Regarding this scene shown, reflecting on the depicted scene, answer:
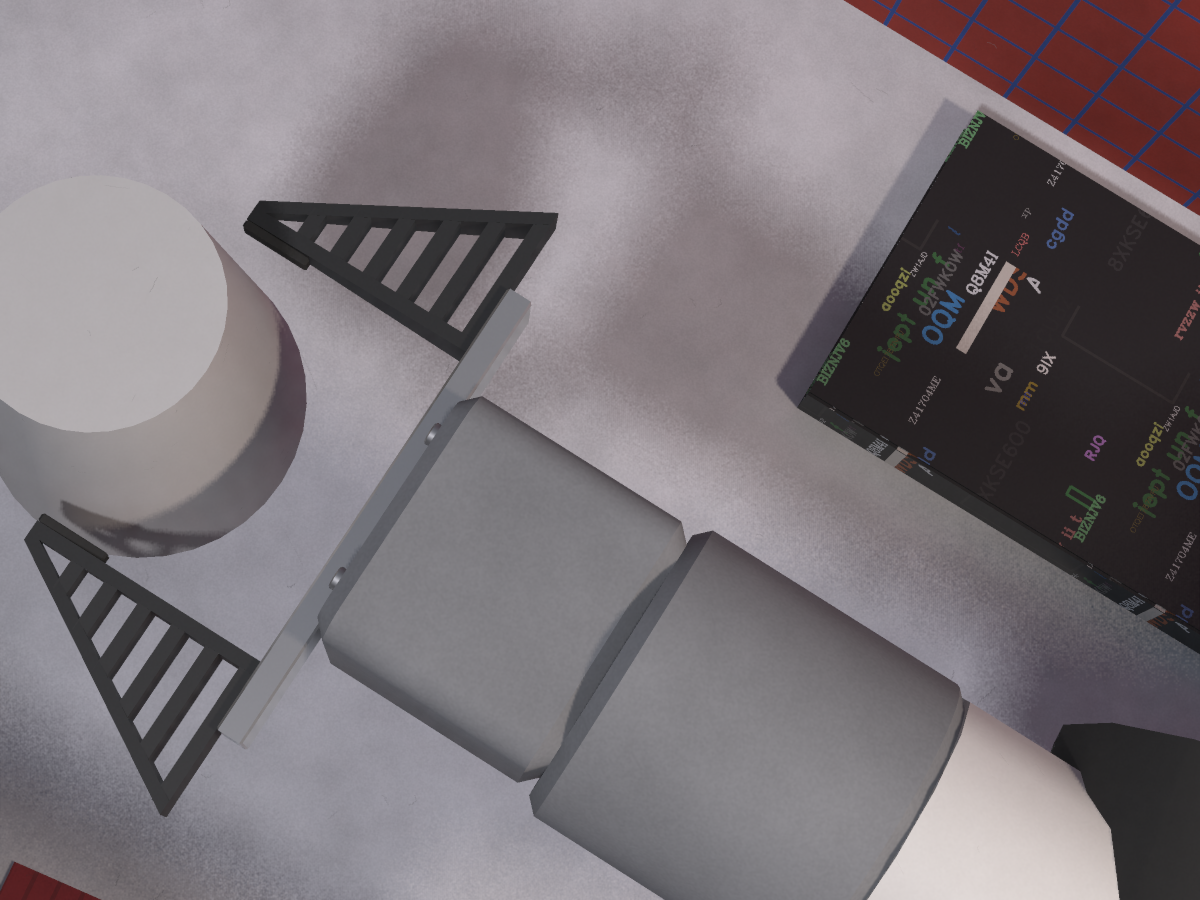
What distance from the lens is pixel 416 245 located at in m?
0.823

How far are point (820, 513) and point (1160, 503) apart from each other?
0.377ft

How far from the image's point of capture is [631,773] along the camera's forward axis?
0.455 m

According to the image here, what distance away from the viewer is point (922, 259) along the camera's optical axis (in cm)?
82.3

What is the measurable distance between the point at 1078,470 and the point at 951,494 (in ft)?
0.142

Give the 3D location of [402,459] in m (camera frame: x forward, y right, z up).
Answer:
(0.484, -0.040, -0.002)

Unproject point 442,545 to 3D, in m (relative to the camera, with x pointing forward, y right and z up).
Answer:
(0.462, -0.030, -0.018)

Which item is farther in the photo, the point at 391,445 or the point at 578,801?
the point at 391,445

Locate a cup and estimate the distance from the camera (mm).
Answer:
[138, 371], 449 mm

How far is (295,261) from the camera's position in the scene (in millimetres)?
498

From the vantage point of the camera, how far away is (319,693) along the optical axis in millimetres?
784

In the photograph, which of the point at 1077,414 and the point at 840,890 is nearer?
the point at 840,890

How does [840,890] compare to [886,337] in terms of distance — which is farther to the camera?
[886,337]

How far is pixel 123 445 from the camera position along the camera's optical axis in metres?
0.456

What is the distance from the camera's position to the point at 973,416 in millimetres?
812

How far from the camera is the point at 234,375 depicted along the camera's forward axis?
46.7cm

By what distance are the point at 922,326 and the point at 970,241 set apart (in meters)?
0.036
